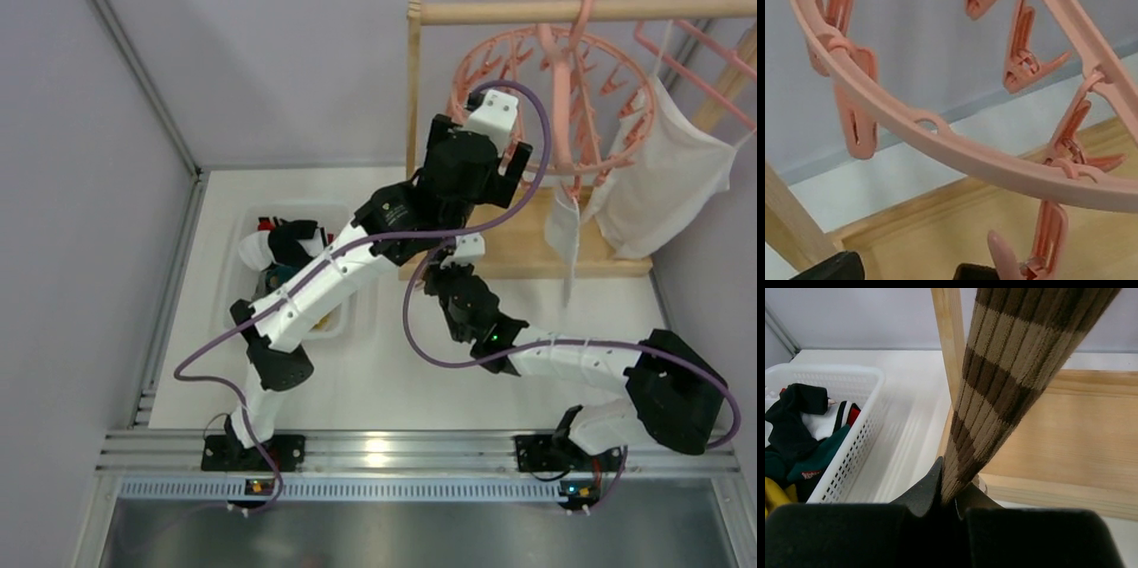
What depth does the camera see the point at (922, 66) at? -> About 657 mm.
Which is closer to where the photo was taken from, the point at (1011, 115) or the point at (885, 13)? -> The point at (885, 13).
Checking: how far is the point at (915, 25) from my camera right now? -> About 606 mm.
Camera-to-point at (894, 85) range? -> About 663 mm.
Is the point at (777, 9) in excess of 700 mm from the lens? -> No.
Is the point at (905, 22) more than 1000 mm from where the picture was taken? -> No.
